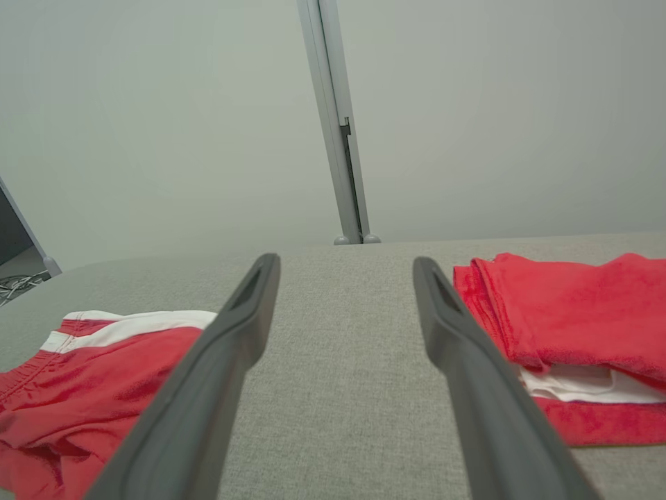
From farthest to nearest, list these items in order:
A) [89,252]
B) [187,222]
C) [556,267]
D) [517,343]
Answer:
1. [89,252]
2. [187,222]
3. [556,267]
4. [517,343]

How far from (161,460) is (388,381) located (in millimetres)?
215

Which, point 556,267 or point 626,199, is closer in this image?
point 556,267

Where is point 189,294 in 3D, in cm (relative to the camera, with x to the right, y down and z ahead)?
(-17.7, 5.5, 43.1)

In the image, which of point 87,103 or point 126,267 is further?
point 87,103

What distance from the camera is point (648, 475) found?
0.165 meters

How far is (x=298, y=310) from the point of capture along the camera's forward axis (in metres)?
0.350

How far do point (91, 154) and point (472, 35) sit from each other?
3.016 ft

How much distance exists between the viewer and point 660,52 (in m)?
0.492

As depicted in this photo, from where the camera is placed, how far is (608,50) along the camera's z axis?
20.13 inches

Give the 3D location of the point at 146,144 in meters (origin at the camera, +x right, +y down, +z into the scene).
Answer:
(-0.441, -0.250, 0.826)

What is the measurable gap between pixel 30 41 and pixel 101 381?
922mm

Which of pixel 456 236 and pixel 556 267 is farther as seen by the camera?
pixel 456 236

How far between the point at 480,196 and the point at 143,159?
78.6cm

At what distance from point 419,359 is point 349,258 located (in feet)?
0.667

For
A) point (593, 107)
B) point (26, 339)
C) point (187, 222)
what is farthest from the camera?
point (187, 222)

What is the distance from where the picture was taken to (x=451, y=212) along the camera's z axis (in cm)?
71.2

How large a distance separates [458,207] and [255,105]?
469 millimetres

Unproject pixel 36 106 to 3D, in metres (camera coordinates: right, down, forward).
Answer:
(-0.736, -0.356, 0.853)

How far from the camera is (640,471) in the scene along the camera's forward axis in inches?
6.57

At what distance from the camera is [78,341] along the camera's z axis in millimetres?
290

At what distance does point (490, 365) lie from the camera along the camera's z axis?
6.9 centimetres

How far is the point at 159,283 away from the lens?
48.0cm
